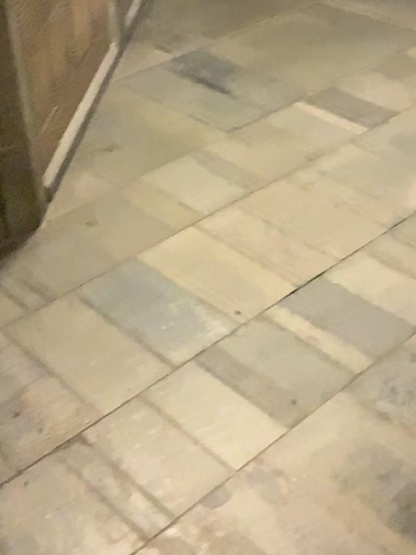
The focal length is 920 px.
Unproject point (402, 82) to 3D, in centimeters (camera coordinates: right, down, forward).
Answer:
(69, -69, 322)

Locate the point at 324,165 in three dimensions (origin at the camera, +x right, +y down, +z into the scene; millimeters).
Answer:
(351, -337, 2763)

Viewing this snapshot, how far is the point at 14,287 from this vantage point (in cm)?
233

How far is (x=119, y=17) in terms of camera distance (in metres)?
3.50

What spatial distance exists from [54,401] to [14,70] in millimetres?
857

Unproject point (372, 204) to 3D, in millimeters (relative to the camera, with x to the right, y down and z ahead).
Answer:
(462, -204, 2579)

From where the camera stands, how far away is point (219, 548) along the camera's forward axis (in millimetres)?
1684

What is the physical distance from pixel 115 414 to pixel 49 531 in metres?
0.31

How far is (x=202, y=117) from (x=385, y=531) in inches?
66.7

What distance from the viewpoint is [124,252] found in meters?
2.43

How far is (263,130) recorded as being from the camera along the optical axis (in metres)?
2.96

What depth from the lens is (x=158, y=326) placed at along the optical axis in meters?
2.19

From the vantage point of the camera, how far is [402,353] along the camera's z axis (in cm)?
208

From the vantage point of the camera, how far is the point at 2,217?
8.05 feet

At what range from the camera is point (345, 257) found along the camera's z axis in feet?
7.82
